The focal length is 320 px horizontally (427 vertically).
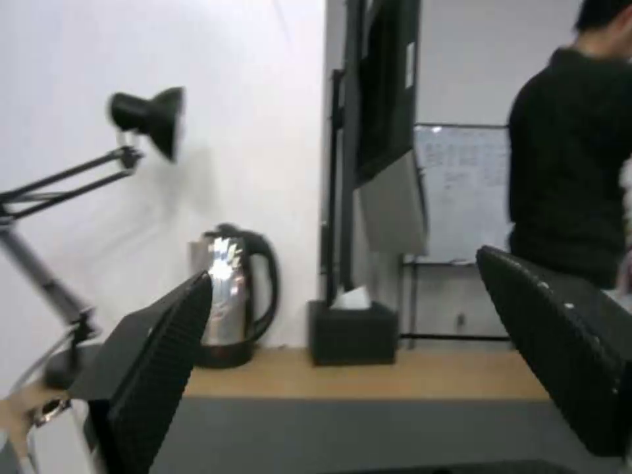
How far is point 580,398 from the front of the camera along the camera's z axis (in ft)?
0.246

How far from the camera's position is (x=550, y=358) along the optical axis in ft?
0.274

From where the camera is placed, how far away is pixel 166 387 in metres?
0.087

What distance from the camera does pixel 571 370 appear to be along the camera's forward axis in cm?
7.6

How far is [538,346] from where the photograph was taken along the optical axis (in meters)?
0.089

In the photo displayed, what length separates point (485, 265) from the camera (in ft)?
0.393
